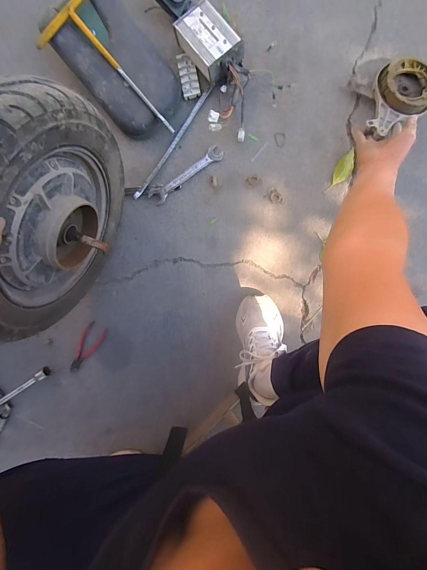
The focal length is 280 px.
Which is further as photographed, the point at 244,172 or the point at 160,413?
the point at 160,413

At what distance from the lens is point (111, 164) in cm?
50.4

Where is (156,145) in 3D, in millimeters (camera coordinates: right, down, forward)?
(-131, -319, 630)

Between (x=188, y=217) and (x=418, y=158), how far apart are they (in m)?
0.519

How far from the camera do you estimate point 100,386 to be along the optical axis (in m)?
0.711

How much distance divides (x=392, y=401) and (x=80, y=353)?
2.295 feet

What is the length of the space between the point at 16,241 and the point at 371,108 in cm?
71.2

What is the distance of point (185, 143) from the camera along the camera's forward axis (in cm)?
62.2

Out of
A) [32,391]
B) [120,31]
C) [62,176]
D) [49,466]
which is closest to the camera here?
[62,176]

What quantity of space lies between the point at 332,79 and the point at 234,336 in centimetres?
60.4

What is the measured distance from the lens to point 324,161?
2.001ft

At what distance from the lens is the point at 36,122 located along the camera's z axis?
1.048 feet

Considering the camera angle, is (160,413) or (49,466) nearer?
(49,466)

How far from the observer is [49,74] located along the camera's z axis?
0.606 metres

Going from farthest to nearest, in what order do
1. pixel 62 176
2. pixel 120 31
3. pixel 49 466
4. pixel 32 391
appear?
pixel 32 391 → pixel 120 31 → pixel 49 466 → pixel 62 176

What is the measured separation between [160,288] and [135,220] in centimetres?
17.1

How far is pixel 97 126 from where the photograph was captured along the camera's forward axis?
42.7 cm

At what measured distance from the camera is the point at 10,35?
0.616 metres

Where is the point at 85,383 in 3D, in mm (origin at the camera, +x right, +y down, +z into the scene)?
(-326, 251, 704)

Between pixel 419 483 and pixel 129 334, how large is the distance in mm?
637

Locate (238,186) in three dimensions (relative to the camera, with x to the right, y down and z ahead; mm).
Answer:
(56, -220, 621)

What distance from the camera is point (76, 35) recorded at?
1.741ft
